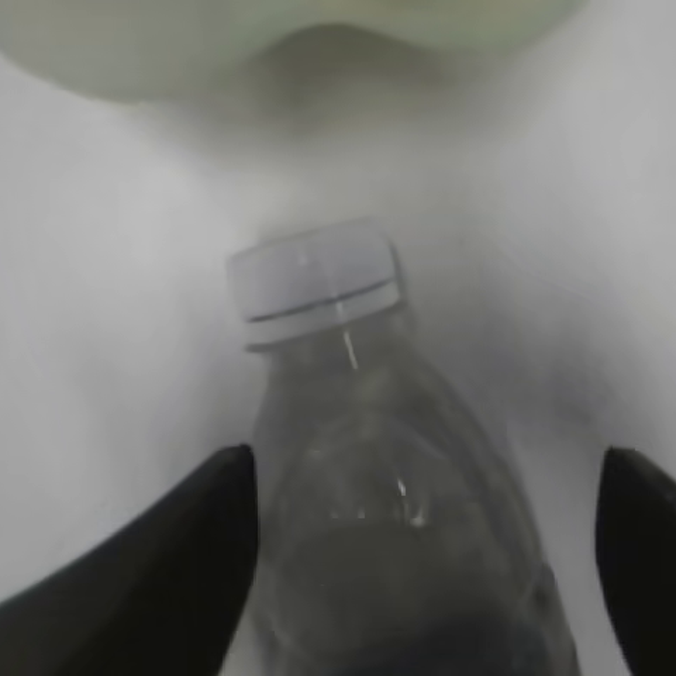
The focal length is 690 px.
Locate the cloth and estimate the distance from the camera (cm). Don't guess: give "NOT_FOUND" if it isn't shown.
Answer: NOT_FOUND
